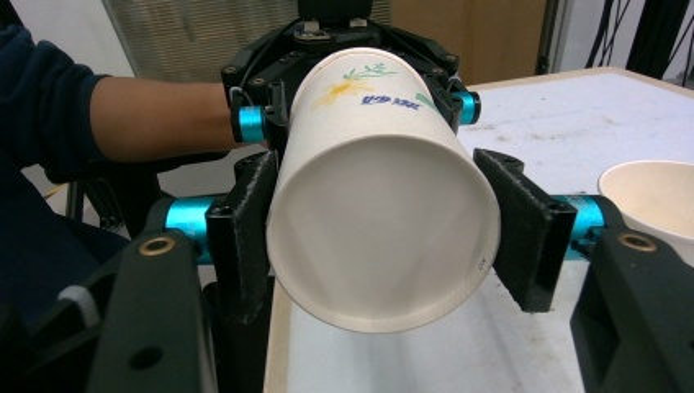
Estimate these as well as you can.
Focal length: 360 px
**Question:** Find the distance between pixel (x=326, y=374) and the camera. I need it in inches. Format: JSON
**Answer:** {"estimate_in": 8.0}

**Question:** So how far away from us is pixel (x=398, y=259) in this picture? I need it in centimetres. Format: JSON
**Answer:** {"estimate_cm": 8.1}

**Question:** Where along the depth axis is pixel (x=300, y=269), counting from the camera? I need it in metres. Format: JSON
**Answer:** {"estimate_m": 0.083}

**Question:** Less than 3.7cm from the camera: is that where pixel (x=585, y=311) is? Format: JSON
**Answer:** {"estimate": false}

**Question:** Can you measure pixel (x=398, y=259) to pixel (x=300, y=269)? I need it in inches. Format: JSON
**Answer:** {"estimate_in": 0.9}

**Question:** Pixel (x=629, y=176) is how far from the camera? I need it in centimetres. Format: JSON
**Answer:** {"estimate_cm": 20.1}

